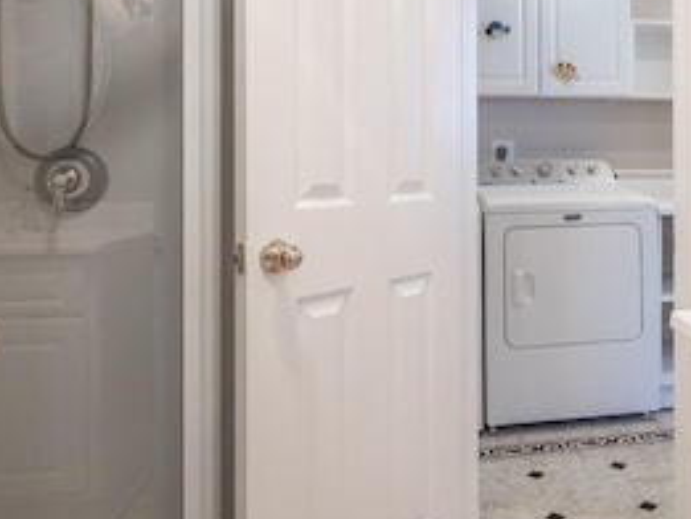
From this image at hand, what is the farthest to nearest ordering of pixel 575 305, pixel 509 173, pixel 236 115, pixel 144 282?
pixel 509 173, pixel 575 305, pixel 144 282, pixel 236 115

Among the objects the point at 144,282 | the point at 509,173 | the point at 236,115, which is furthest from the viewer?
the point at 509,173

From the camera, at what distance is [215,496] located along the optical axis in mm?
1690

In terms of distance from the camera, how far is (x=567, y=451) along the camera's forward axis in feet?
8.80

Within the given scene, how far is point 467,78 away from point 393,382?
30.4 inches

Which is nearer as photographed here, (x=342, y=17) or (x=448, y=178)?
(x=342, y=17)

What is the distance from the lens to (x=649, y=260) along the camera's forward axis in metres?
2.83

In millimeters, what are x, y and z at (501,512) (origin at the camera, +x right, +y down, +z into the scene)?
(520, 804, 2303)

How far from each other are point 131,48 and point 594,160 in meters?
2.58

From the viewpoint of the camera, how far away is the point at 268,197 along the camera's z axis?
1.39 m

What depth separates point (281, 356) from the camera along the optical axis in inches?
57.8

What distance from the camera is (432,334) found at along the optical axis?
1.75 meters

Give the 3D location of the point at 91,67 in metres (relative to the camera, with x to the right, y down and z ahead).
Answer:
(-0.52, -0.42, 1.64)

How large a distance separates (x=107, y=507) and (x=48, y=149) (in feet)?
2.52

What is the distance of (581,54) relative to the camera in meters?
3.30

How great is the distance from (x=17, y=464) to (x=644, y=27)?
3.26 metres

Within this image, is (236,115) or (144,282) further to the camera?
(144,282)

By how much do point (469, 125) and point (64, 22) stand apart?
916mm

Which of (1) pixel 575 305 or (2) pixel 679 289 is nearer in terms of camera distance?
(2) pixel 679 289

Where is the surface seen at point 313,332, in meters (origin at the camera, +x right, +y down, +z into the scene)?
(-0.05, 0.14, 1.51)

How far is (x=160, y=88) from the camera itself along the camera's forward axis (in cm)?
162

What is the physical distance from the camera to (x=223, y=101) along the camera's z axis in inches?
65.4

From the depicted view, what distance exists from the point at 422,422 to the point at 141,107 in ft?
3.16
